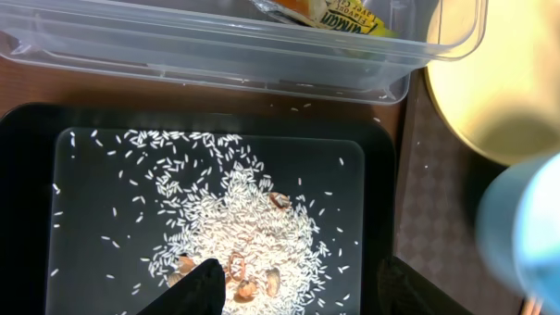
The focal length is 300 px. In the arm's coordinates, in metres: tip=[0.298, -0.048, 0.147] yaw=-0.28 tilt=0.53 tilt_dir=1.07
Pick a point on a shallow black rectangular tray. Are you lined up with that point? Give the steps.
Shallow black rectangular tray: pixel (33, 124)
Spot straight below the gripper: (273, 219)
Error right in the picture: about -0.169 m
Error up in the picture: about 0.068 m
Picture right, in the arm's axes = (cos(yaw), sin(yaw)) = (cos(-0.28), sin(-0.28)) = (0.961, -0.276)
Picture up, in the arm's axes = (-sin(yaw), cos(yaw)) = (0.276, 0.961)
Move = error right * picture right + error up * picture up = -0.169 * (0.961, -0.276) + 0.068 * (0.276, 0.961) = (-0.144, 0.112) m
Goal = tip + move = (0.298, -0.048) + (-0.144, 0.112) = (0.154, 0.064) m
Distance to move = sqrt((-0.144)^2 + 0.112^2) = 0.182 m
Lined up (within 0.02 m)? 0.182 >= 0.02, so no
